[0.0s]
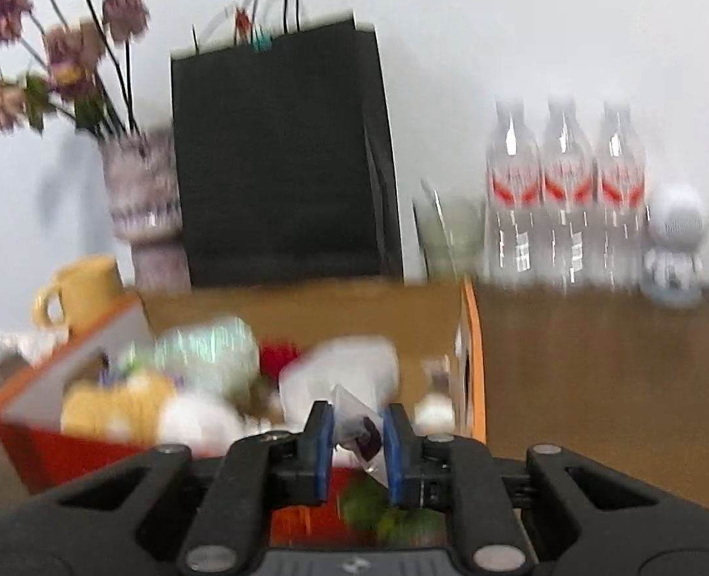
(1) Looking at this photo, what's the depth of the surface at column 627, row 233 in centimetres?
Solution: ~50.5 cm
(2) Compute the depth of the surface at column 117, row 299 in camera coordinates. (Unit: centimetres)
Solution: ~61.2 cm
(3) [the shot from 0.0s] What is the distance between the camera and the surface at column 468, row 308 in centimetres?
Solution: ~35.7 cm
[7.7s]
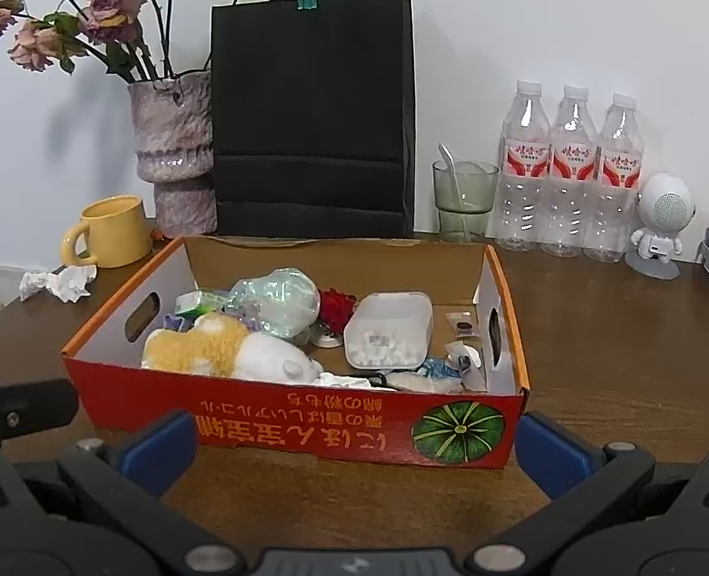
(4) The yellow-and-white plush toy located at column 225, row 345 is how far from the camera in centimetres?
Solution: ~36.3 cm
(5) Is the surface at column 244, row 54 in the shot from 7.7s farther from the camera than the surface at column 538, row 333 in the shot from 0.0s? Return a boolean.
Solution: True
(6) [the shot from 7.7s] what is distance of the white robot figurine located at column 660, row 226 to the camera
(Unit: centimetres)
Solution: ~55.0 cm
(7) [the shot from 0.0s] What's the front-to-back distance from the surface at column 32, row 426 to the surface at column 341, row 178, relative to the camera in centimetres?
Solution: ~26.0 cm
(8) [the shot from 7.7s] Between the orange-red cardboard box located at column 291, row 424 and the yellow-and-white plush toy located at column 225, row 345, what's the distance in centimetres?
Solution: ~8.9 cm
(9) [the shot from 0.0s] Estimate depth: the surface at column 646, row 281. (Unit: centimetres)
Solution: ~52.1 cm
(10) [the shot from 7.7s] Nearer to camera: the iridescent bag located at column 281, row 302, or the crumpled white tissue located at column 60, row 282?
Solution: The iridescent bag
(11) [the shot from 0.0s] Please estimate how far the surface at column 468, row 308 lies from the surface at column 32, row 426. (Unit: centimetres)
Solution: ~31.5 cm
